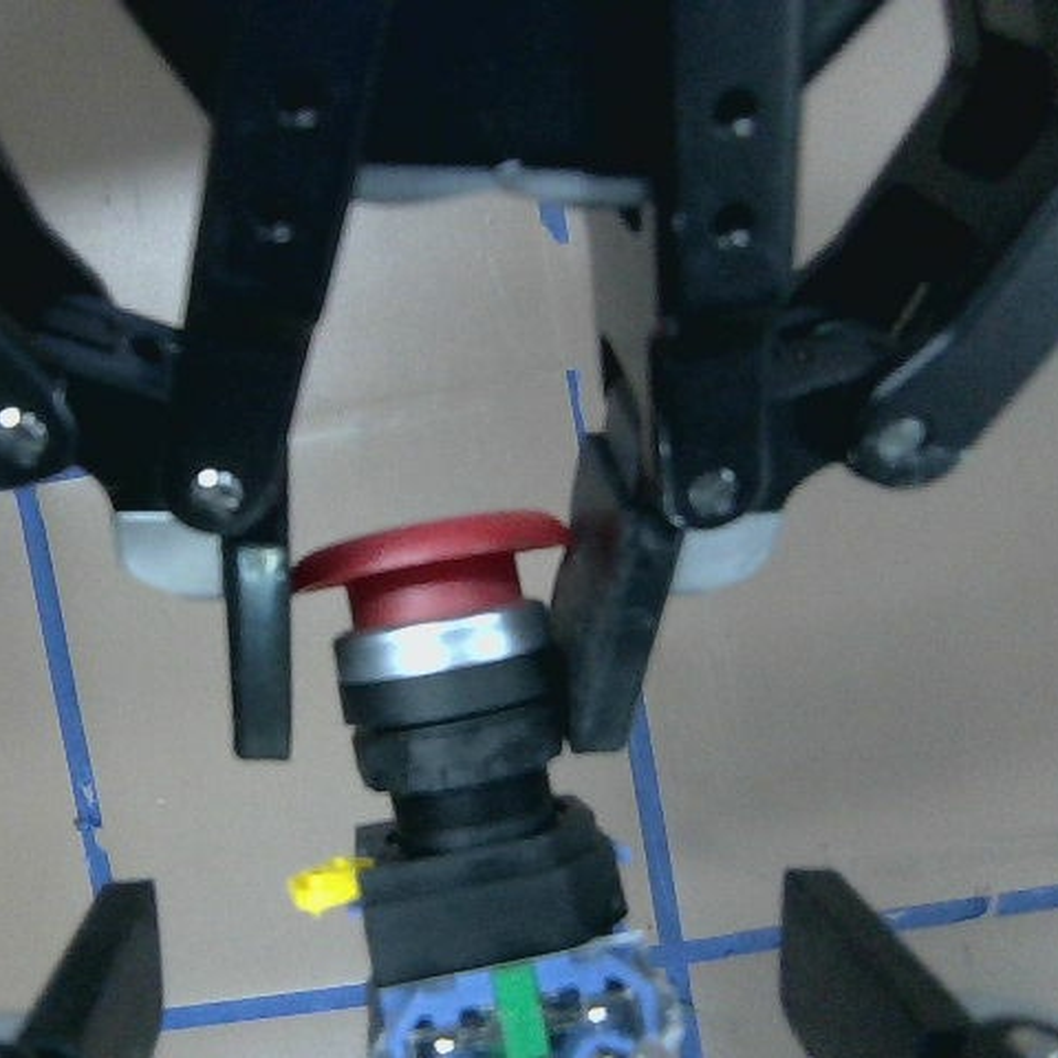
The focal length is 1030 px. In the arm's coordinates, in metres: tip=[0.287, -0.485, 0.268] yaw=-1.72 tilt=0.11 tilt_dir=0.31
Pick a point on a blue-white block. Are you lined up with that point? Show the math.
Blue-white block: at (527, 1019)
Spot straight below the gripper: (463, 898)
Offset right in the image ≈ 0.007 m
Offset up in the image ≈ -0.002 m
Image right, in the arm's axes = (cos(yaw), sin(yaw)) = (cos(-1.72), sin(-1.72)) = (-0.149, -0.989)
Image up, in the arm's axes = (-sin(yaw), cos(yaw)) = (0.989, -0.149)
Move = offset right · image right + offset up · image up = 0.007 · (-0.149, -0.989) + (-0.002) · (0.989, -0.149) = (-0.003, -0.007) m
Goal = tip + move = (0.287, -0.485) + (-0.003, -0.007) = (0.284, -0.492) m
Length of the move = √((-0.003)² + (-0.007)²) = 0.008 m
Lined up (within 0.02 m)? 0.008 < 0.02, so yes
